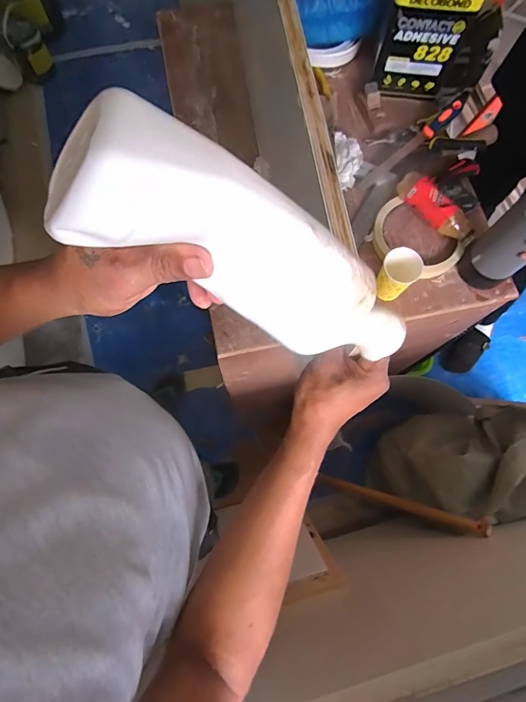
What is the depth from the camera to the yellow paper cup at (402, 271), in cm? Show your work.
Edge pixels: (376, 296), (421, 257)
Actual size across the view ≈ 10.8 cm
Apparent size = √((421 - 376)² + (296 - 257)²) = 60 px
Focal length ≈ 380 px
Depth = focal length × actual size / apparent size = 380 × 10.8 / 60 = 68.4 cm
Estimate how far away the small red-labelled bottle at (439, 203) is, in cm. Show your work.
Edge pixels: (405, 177), (469, 235)
Actual size across the view ≈ 17.3 cm
Apparent size = √((469 - 405)² + (235 - 177)²) = 86 px
Depth = focal length × actual size / apparent size = 380 × 17.3 / 86 = 76.4 cm
